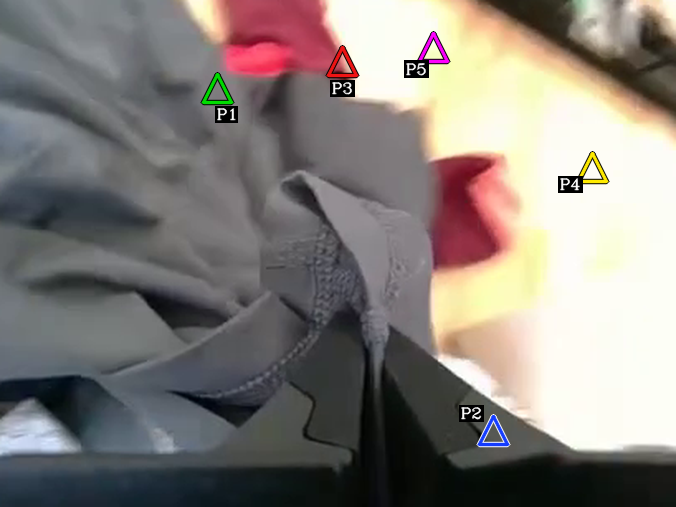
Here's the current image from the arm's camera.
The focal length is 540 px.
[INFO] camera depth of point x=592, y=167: 42 centimetres
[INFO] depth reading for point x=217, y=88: 27 centimetres
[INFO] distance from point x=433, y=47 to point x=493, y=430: 38 centimetres
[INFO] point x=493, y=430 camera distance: 6 centimetres
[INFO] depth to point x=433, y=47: 40 centimetres
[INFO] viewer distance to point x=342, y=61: 34 centimetres
